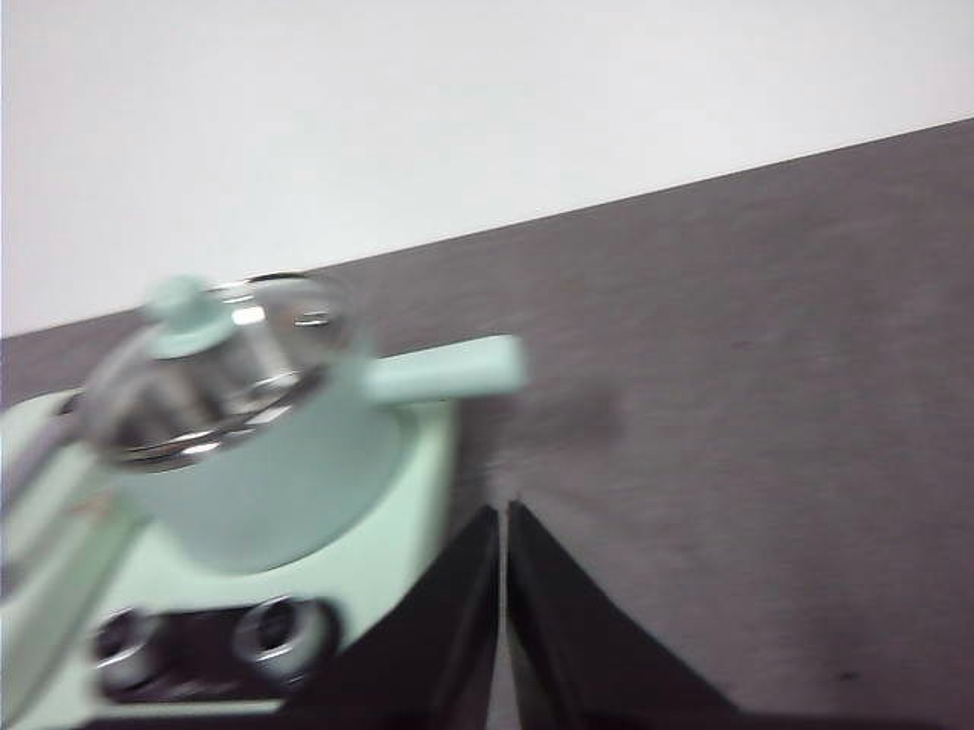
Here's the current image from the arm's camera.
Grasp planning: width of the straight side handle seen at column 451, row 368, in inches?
It's about 1.1 in across.
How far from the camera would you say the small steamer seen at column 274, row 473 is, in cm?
Estimated at 33.0 cm.
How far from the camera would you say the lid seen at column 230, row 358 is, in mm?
It's about 361 mm away.
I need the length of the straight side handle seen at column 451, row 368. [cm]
close to 8.5 cm
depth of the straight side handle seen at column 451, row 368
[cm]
Estimated at 35.1 cm.
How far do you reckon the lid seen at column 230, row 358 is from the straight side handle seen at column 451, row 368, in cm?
Roughly 11.7 cm.
